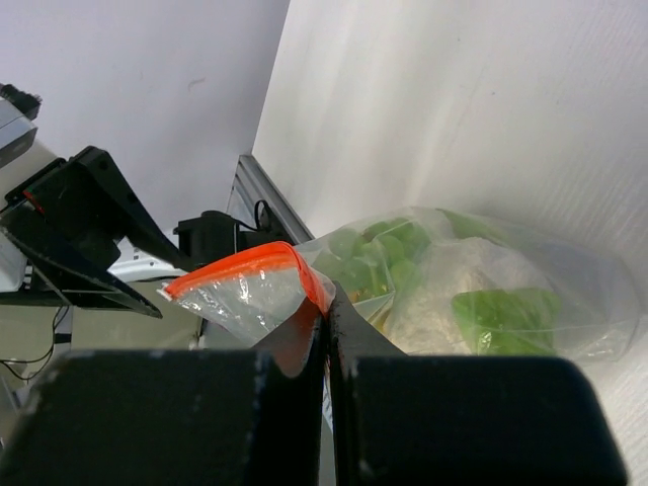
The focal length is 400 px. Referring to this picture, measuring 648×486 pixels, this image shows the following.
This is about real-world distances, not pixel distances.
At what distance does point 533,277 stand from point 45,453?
0.268 metres

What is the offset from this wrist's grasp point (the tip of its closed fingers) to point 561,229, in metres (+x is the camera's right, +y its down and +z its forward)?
(0.150, -0.027, 0.101)

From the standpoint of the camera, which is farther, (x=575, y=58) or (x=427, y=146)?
(x=427, y=146)

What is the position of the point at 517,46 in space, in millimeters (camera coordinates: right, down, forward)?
(137, -144, 284)

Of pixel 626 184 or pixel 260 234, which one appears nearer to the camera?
pixel 626 184

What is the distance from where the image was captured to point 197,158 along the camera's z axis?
0.804 meters

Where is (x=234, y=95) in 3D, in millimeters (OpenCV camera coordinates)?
(-183, -290, 766)

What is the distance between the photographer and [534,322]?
0.237m

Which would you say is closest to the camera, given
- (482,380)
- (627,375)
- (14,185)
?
(482,380)

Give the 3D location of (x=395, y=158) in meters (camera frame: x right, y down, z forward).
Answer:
(0.067, -0.087, 0.396)

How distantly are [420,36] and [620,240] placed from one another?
257 mm

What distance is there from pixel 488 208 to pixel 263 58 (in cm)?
60.8

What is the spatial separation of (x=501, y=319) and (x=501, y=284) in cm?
2.5

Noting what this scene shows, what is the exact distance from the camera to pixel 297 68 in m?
0.607

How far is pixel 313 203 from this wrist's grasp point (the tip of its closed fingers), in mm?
399

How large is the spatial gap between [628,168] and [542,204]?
0.171 feet

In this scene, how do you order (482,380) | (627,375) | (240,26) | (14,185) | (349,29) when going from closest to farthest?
1. (482,380)
2. (627,375)
3. (14,185)
4. (349,29)
5. (240,26)

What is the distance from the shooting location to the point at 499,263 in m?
0.262

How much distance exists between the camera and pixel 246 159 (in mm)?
810

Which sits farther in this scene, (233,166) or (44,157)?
(233,166)

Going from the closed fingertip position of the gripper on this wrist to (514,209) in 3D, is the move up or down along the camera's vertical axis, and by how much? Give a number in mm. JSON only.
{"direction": "up", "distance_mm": 43}

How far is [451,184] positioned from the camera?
0.332 m

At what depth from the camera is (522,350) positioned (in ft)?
0.763

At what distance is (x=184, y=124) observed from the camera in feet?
2.490

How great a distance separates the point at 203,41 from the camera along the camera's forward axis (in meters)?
0.695

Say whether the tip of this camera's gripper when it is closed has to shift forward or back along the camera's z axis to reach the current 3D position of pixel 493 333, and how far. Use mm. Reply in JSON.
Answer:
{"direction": "forward", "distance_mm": 82}

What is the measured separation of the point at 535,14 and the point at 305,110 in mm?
352
